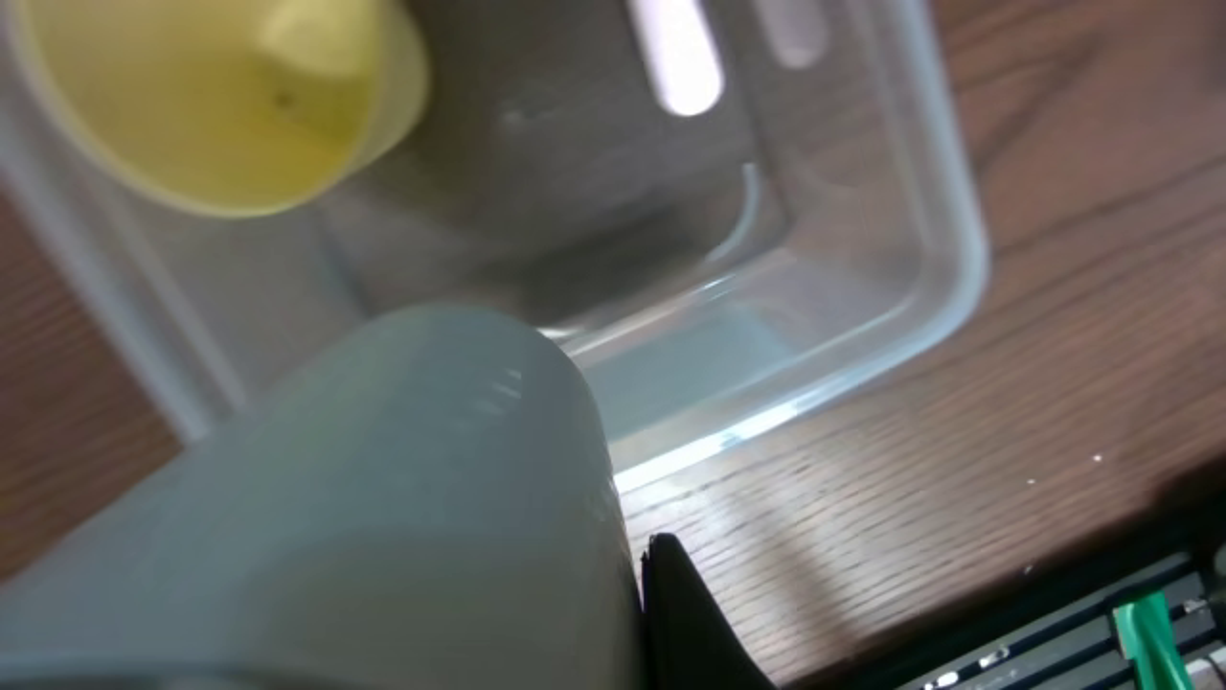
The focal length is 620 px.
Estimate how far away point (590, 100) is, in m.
0.220
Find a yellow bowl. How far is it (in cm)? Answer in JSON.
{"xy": [227, 98], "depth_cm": 18.5}
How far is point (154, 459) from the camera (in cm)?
24.5
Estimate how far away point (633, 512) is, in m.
0.263
